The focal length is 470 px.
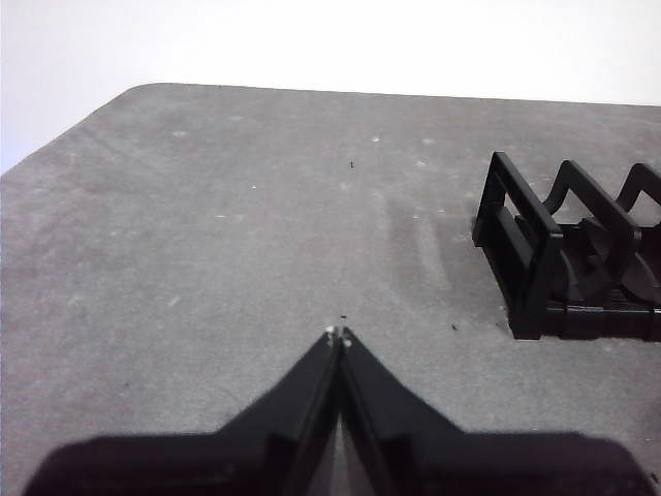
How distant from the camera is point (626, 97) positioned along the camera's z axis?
740mm

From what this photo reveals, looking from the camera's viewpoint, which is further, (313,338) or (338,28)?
(338,28)

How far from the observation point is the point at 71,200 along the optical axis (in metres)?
0.416

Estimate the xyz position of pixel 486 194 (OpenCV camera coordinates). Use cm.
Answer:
(11.7, -4.3, 37.1)

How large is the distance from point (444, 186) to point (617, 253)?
213mm

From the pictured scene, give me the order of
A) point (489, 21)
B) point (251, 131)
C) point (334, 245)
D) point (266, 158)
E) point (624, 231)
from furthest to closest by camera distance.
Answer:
point (489, 21)
point (251, 131)
point (266, 158)
point (334, 245)
point (624, 231)

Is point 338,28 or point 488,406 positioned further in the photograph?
point 338,28

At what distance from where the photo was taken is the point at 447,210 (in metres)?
0.434

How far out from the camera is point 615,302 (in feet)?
0.993

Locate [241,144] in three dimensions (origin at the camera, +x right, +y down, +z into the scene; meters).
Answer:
(-0.112, -0.120, 0.540)

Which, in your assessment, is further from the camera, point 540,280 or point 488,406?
point 540,280

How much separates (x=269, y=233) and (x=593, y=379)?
25.1 cm

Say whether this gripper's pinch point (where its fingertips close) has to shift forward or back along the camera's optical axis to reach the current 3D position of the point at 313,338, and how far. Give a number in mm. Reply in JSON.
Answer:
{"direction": "forward", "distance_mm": 157}

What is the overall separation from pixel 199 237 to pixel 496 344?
236mm

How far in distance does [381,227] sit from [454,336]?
13.3 centimetres

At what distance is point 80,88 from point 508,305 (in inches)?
28.96

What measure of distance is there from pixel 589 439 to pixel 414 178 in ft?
1.455

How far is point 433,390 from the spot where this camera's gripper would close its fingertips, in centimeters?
14.9

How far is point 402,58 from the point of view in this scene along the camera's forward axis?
0.718 metres

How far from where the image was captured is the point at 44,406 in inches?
9.49

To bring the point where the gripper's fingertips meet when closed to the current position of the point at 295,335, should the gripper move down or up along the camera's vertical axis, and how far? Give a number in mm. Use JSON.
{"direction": "down", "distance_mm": 27}

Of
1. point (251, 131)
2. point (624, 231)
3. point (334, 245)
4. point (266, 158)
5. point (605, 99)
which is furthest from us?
point (605, 99)

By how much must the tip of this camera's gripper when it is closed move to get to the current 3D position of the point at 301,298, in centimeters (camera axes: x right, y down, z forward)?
(-2.5, 0.7, 18.8)

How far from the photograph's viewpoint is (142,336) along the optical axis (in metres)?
0.285

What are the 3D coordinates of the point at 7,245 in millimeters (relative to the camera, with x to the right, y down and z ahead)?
(-250, -2, 356)

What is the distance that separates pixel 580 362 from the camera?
0.285 meters

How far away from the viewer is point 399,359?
0.918 feet
